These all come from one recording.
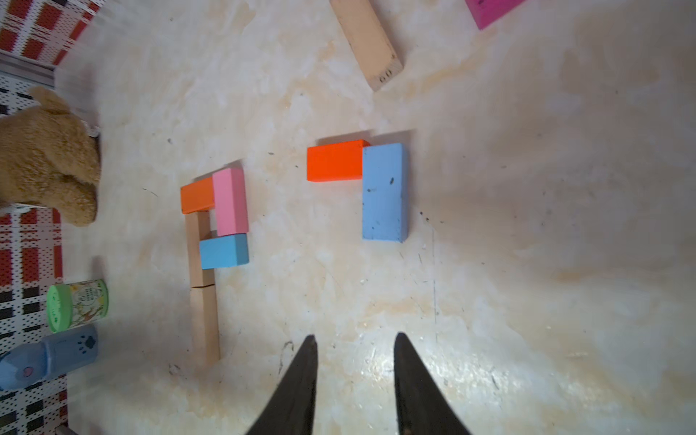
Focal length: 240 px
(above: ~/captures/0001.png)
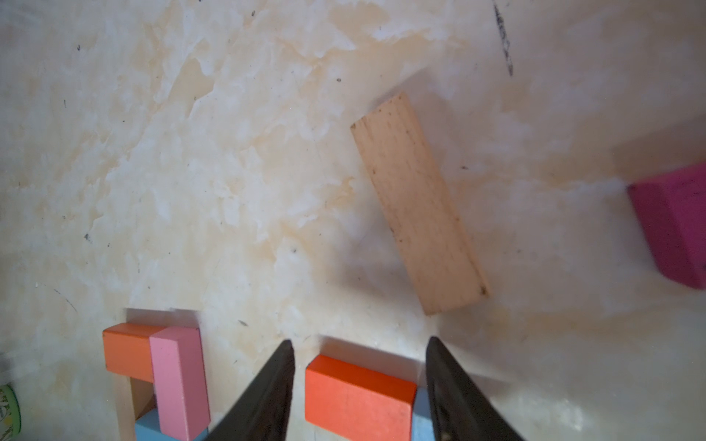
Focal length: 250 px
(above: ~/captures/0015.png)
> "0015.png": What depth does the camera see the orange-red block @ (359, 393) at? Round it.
4 in.
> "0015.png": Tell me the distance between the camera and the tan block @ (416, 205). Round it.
4 in.
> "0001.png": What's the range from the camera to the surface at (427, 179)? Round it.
6 in.
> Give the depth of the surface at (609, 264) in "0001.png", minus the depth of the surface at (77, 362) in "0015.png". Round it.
-4 in.
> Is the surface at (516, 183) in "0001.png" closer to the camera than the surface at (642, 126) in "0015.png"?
No.
